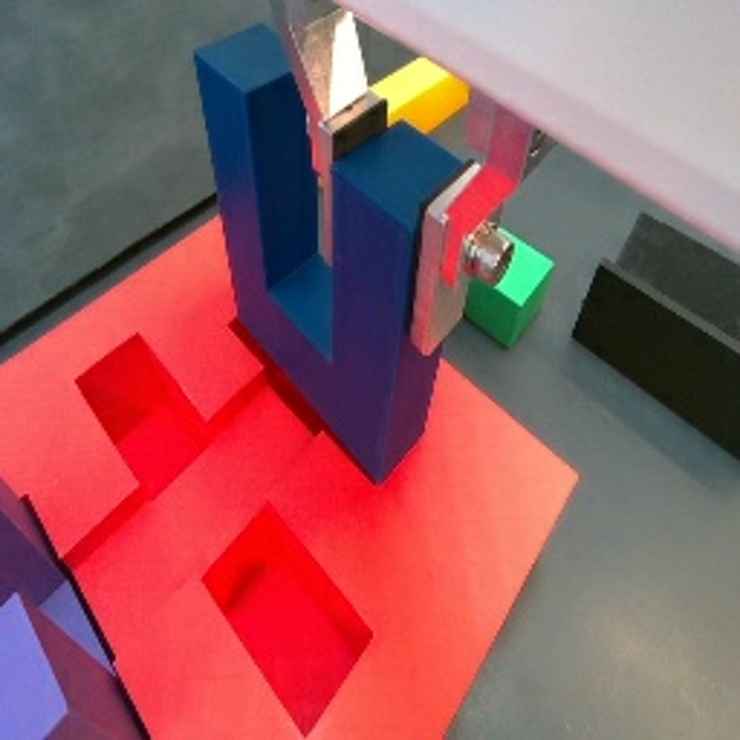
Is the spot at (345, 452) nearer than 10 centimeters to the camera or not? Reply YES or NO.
NO
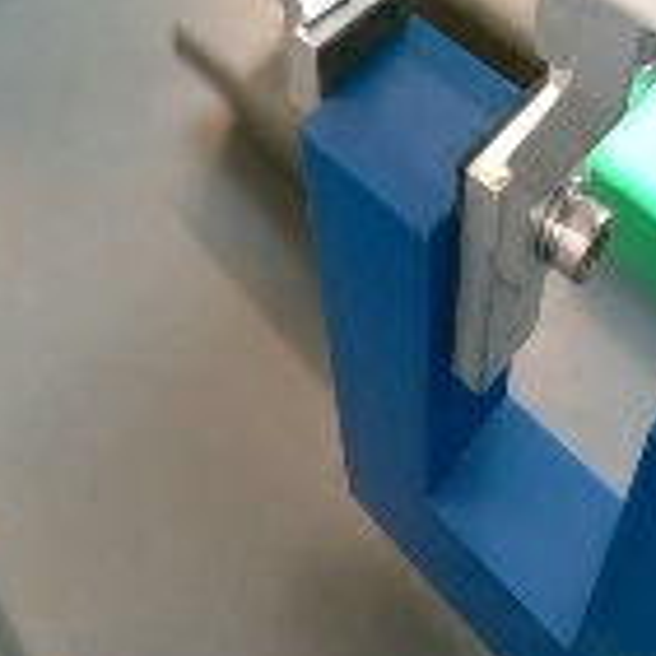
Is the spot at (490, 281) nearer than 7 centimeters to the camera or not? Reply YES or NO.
NO
